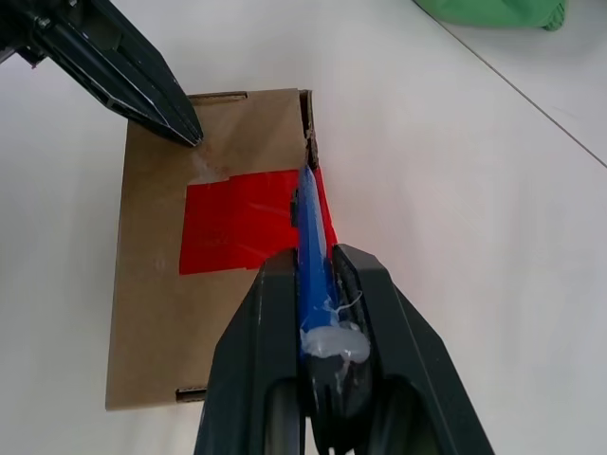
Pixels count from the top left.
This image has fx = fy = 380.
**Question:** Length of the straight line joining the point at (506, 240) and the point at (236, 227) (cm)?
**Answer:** 17.0 centimeters

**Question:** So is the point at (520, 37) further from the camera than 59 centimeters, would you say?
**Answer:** No

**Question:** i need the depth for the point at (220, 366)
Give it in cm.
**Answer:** 6.0 centimeters

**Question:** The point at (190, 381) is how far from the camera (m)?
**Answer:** 0.133 meters

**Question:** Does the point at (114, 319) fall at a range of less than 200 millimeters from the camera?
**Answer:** Yes

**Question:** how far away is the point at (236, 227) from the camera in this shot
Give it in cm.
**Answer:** 15.9 centimeters

